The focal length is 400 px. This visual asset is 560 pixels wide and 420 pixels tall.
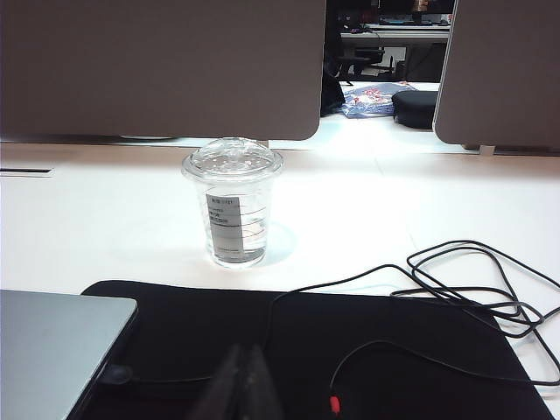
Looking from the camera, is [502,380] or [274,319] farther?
[274,319]

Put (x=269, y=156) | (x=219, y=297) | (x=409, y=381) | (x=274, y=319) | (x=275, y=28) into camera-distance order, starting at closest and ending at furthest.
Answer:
(x=409, y=381) < (x=274, y=319) < (x=219, y=297) < (x=269, y=156) < (x=275, y=28)

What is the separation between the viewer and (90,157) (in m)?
0.679

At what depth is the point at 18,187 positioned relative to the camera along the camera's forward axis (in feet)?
1.862

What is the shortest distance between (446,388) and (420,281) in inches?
4.82

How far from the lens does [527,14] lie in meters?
0.600

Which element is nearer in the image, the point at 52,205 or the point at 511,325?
the point at 511,325

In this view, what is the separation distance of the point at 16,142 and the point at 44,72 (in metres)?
0.161

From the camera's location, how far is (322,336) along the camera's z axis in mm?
315

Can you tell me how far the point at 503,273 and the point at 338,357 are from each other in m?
0.216

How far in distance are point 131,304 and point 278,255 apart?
0.162 metres

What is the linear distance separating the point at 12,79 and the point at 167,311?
588mm

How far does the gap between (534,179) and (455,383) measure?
1.579 feet

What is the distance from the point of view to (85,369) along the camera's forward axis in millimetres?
261

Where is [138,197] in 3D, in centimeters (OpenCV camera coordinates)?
(-20.2, -1.6, 55.0)

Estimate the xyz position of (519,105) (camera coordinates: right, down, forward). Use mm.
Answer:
(393, -173, 670)

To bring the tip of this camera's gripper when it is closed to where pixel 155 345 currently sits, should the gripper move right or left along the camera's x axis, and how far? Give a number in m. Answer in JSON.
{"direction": "left", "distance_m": 0.089}

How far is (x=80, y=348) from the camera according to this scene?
277 mm

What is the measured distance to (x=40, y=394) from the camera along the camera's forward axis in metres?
0.244

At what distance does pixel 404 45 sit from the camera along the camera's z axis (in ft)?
11.125

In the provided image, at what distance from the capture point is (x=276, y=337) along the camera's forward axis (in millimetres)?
313

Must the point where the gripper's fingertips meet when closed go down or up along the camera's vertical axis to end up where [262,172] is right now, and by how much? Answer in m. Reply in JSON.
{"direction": "up", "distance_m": 0.070}

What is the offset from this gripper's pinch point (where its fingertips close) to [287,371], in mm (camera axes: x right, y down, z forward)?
(11, 78, 188)

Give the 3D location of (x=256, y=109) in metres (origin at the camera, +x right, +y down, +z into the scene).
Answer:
(-0.050, -0.174, 0.701)

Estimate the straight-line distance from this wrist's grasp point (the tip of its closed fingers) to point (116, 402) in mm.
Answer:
210

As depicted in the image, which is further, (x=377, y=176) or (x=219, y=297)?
(x=377, y=176)

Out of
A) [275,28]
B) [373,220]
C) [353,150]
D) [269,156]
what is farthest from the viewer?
[353,150]
